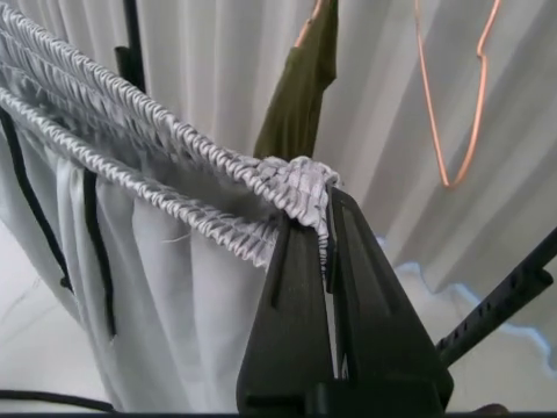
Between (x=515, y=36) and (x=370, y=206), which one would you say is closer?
(x=515, y=36)

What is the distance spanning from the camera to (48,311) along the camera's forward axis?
108.4 cm

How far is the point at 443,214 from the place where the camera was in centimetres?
112.0

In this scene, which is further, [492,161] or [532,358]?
[532,358]

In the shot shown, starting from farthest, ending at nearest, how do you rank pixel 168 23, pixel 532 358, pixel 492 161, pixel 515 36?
pixel 168 23
pixel 532 358
pixel 492 161
pixel 515 36

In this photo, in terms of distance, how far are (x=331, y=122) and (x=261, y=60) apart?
0.334m

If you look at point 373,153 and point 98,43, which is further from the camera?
point 98,43

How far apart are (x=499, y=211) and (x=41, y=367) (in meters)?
1.288

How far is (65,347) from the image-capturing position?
1023mm

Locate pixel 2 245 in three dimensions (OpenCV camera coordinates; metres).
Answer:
(-0.881, 0.117, 1.205)

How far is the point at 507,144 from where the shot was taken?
36.62 inches

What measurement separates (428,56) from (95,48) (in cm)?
151.3

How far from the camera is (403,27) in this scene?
37.99 inches

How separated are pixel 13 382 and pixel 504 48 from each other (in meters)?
1.435

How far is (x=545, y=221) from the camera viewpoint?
991 mm

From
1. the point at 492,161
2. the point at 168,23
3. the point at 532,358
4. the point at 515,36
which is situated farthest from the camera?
the point at 168,23

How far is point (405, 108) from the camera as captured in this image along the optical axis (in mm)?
1037

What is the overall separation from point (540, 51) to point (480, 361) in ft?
2.933

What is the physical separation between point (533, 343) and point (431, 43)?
102.2 cm

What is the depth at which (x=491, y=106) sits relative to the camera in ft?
2.964

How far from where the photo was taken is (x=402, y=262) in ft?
4.223

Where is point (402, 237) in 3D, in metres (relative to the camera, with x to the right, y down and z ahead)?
(0.406, 0.093, 1.219)

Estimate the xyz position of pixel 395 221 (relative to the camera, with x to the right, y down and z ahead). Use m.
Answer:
(0.394, 0.041, 1.255)
